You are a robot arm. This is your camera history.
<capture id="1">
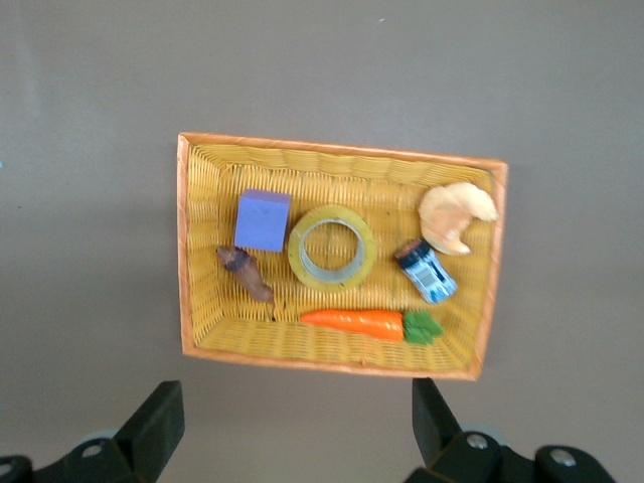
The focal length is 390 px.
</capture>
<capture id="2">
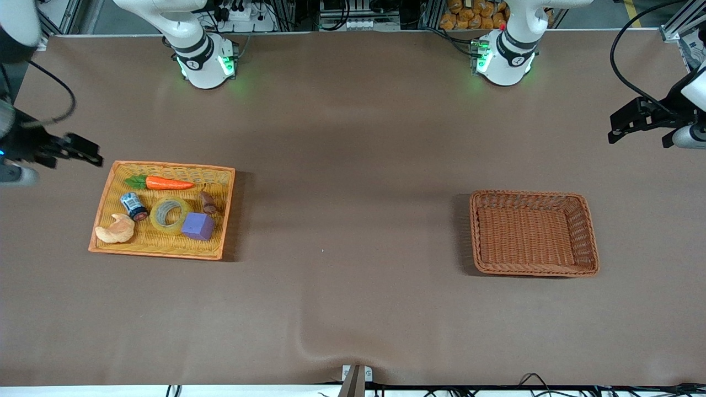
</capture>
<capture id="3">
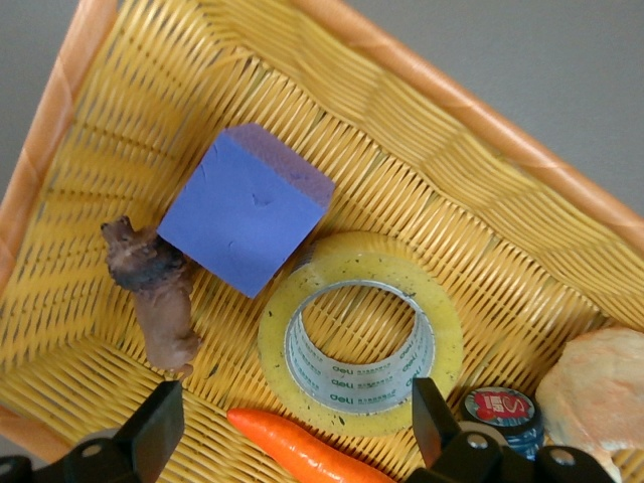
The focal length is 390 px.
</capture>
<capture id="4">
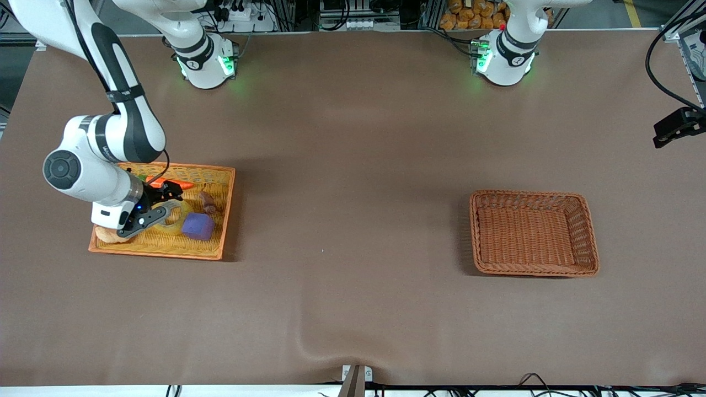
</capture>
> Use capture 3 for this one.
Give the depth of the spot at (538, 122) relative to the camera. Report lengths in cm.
21.8
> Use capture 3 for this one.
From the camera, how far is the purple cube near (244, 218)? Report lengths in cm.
17.8
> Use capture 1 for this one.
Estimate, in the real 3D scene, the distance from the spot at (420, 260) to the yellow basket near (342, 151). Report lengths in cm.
16.8
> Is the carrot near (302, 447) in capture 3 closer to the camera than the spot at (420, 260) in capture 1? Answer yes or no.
yes
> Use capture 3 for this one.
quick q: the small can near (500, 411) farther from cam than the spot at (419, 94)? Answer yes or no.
yes
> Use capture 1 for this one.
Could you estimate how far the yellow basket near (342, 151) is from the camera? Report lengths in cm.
44.9
